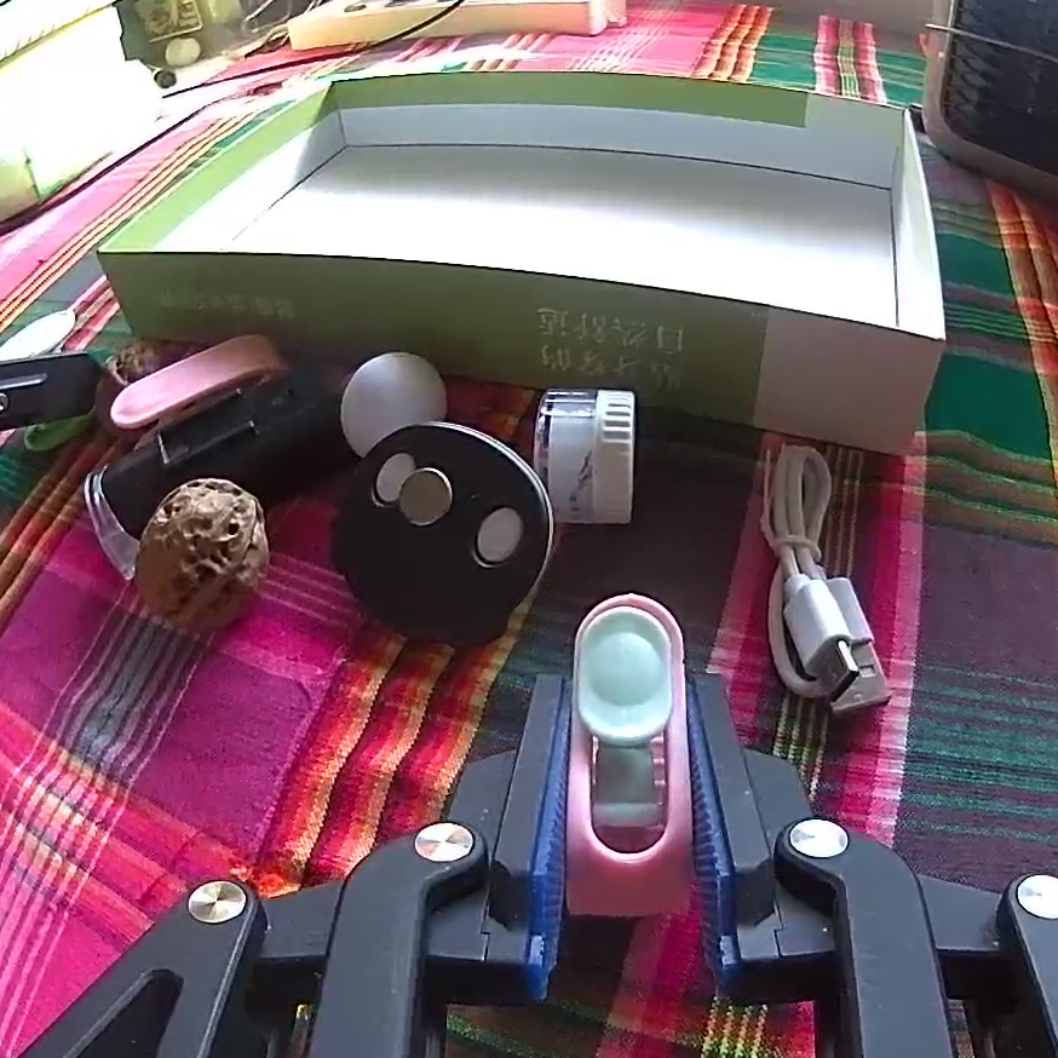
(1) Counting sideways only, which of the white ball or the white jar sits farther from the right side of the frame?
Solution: the white ball
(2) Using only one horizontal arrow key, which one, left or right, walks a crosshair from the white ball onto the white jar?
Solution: right
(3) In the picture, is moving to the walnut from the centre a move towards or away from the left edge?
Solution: towards
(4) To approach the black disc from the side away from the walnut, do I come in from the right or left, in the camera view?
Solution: right
